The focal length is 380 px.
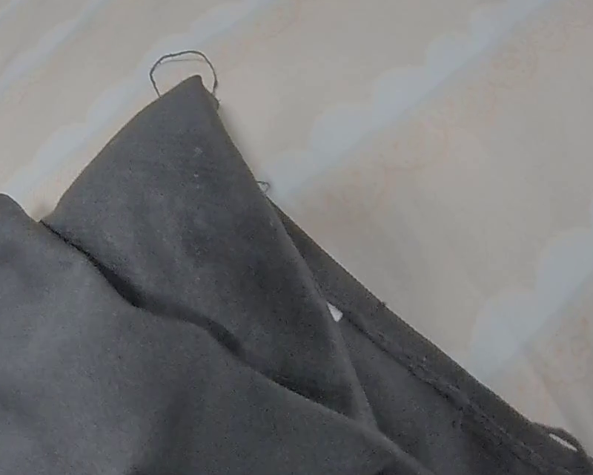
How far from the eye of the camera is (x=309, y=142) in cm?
13.2

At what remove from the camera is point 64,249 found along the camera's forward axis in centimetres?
13.9

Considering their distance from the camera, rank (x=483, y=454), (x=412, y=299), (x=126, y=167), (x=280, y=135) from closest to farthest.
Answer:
(x=483, y=454)
(x=412, y=299)
(x=280, y=135)
(x=126, y=167)

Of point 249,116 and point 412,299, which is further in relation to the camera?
point 249,116

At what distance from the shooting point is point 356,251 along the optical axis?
0.383 feet

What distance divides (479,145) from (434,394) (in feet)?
0.263

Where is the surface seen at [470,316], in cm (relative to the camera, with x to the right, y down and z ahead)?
(5.0, 2.0, 10.8)

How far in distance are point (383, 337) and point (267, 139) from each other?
0.074 m

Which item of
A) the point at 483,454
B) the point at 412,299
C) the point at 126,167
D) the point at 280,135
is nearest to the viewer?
the point at 483,454

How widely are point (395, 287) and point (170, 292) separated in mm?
78

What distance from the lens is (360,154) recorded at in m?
0.129

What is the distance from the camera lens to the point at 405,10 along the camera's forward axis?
154 millimetres

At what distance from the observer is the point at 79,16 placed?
0.174 meters

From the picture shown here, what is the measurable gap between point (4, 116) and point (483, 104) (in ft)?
0.676

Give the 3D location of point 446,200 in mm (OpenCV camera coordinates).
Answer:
(46, -12, 122)

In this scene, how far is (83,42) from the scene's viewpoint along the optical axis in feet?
0.540

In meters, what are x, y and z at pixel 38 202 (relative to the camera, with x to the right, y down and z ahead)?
(-0.100, -0.018, 0.131)

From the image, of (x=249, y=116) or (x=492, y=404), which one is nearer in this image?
(x=492, y=404)

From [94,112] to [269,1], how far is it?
89 mm

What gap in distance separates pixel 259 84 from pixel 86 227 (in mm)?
91

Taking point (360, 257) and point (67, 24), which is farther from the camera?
point (67, 24)

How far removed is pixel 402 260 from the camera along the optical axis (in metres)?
0.115

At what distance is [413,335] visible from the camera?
10.3cm
